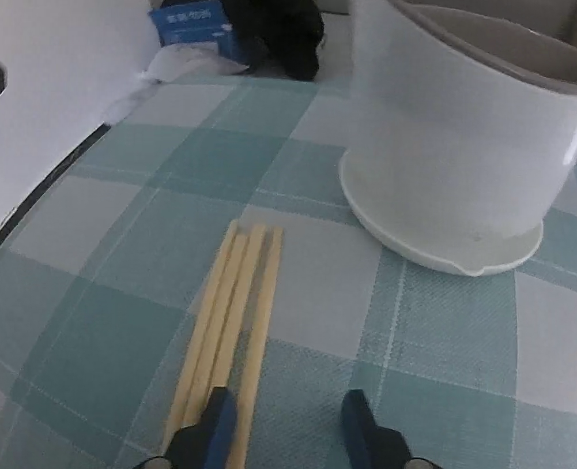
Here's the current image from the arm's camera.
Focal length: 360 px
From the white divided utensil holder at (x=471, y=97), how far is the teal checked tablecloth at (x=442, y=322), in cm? Just about 9.3 centimeters.
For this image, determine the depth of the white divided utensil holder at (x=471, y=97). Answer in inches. About 3.7 inches.
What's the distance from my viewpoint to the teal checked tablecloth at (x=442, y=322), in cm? The camera is 13.9 centimeters from the teal checked tablecloth at (x=442, y=322).
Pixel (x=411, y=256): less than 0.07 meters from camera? nope
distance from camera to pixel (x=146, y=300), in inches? I'd estimate 6.0 inches.
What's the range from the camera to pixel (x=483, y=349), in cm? It's roughly 12.9 centimeters from the lens.
